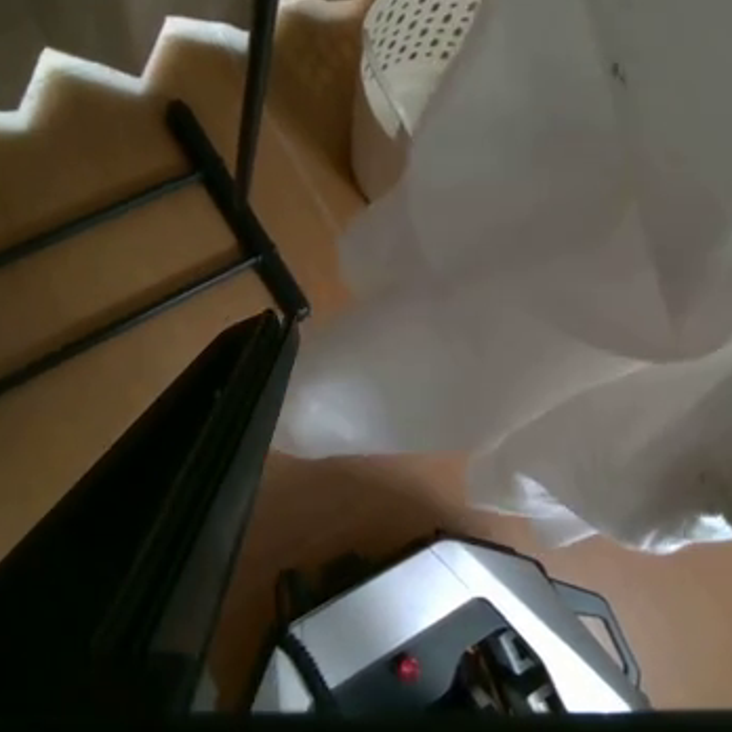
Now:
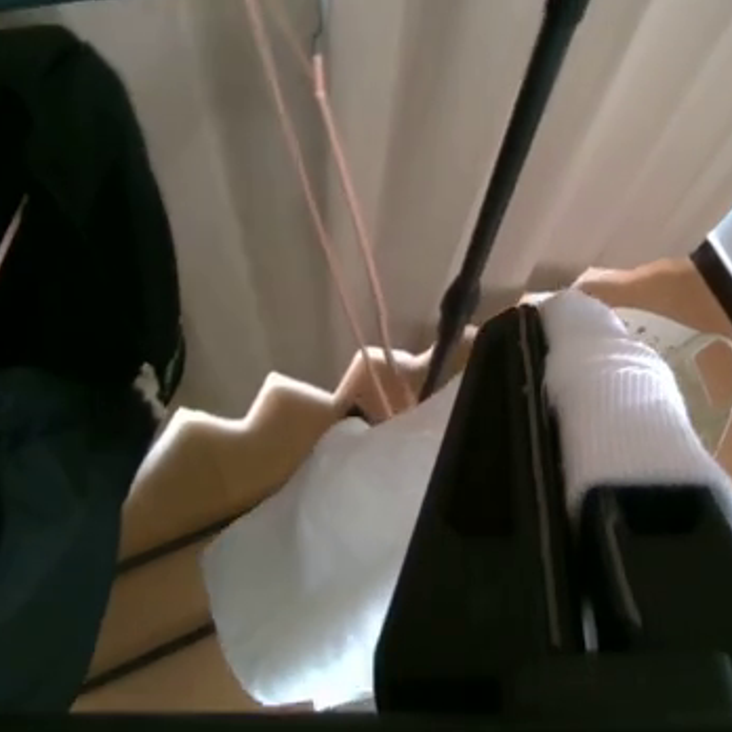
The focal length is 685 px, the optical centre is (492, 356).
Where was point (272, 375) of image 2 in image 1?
[46, 51]
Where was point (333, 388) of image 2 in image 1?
[137, 72]
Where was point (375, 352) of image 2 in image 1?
[189, 26]
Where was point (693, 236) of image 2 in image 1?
out of view
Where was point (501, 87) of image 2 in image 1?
out of view
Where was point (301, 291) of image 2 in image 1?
out of view
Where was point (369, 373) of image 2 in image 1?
[185, 56]
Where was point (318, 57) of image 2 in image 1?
out of view
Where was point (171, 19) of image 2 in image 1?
out of view
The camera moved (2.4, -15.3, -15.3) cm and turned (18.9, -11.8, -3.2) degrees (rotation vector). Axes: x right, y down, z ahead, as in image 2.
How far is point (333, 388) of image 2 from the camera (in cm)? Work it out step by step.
Match in image 1: (137, 72)
Lens distortion: small
Without the rotation = (137, 72) rotated by (-18.9, 11.8, 3.2) degrees = (328, 312)
Shift in y = 312 − 388 = -76 px
Pixels from centre = 312 − 356 = -44 px
Depth = (focal length × move down − pixels from centre × move ahead) ÷ shift = (685 × (-15.3) − (-44) × (-15.3)) ÷ (-76) = (-10480.5 − 673.2) ÷ (-76) = -11153.7 ÷ (-76) = 146.8 cm
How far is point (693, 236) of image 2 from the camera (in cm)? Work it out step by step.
Match in image 1: out of view, so can't triangulate
Estimated depth ≈ 163.5 cm
